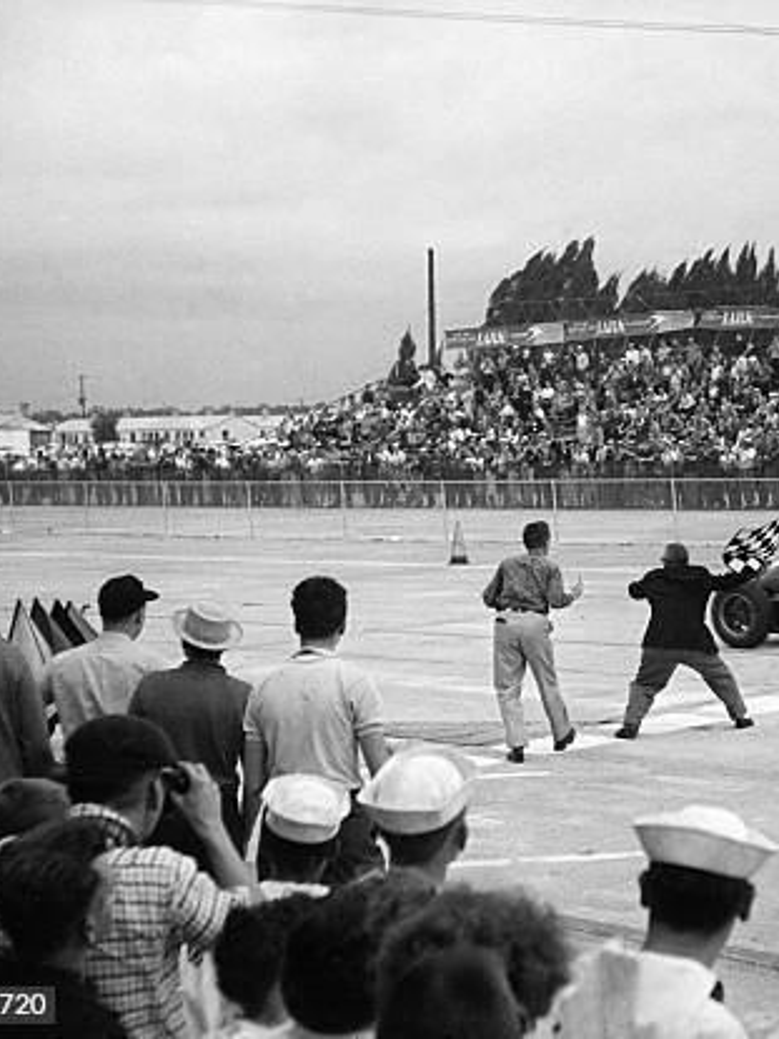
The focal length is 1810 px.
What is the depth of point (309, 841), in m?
4.688
